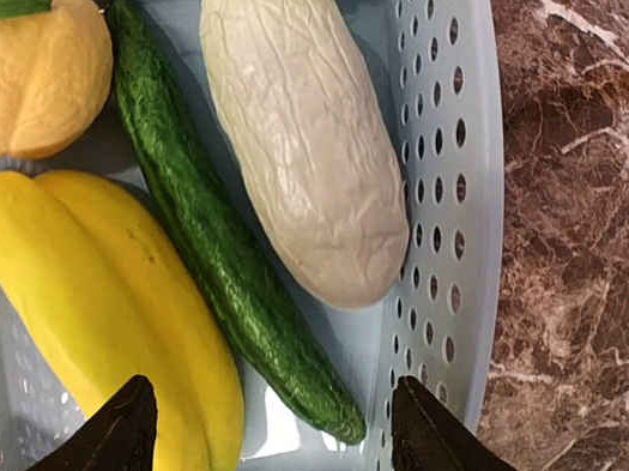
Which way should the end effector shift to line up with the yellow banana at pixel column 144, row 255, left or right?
left

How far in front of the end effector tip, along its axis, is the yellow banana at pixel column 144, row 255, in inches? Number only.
2.1

